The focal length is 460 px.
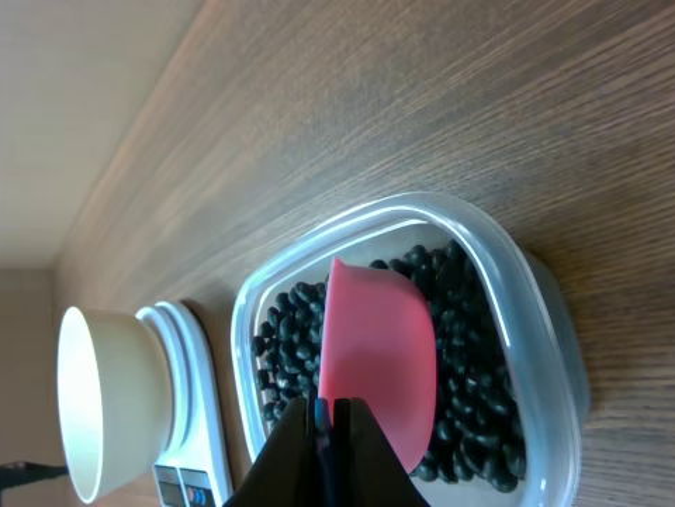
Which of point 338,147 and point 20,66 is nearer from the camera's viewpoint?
point 338,147

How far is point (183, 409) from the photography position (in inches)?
15.26

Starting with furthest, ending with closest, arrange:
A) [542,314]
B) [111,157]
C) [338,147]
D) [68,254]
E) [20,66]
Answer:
[68,254], [111,157], [20,66], [338,147], [542,314]

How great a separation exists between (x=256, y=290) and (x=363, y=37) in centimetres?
15.9

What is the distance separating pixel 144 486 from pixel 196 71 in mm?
507

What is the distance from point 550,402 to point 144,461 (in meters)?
0.36

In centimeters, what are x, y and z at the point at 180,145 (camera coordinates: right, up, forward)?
(-16.1, 11.1, 46.5)

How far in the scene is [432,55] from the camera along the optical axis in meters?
0.23

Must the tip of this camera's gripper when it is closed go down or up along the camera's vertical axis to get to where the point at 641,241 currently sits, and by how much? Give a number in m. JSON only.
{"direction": "up", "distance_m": 0.039}

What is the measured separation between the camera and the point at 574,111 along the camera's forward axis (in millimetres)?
178

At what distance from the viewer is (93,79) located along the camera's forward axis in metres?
0.50

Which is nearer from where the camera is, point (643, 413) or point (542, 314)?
point (542, 314)

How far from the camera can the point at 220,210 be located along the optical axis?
40.3 cm

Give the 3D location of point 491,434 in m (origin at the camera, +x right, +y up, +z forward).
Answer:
(0.054, -0.063, 0.159)

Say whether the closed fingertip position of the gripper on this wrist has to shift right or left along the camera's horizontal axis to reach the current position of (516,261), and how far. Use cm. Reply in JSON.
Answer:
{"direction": "right", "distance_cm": 5.2}

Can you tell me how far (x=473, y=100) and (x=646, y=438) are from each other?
152 millimetres

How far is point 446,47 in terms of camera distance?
0.22m

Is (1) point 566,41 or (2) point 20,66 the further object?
(2) point 20,66

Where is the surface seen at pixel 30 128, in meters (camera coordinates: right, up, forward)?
(-0.387, 0.157, 0.562)

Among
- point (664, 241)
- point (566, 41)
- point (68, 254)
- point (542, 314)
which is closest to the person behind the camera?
point (542, 314)

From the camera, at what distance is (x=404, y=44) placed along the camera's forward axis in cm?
24.1

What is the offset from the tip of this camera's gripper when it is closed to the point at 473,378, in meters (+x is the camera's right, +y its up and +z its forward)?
(0.050, -0.009, 0.067)

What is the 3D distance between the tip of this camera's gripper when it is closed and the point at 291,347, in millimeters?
118

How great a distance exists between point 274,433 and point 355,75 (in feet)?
0.78

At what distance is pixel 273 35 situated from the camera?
1.094 feet

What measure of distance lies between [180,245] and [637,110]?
0.41 m

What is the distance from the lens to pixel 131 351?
373 millimetres
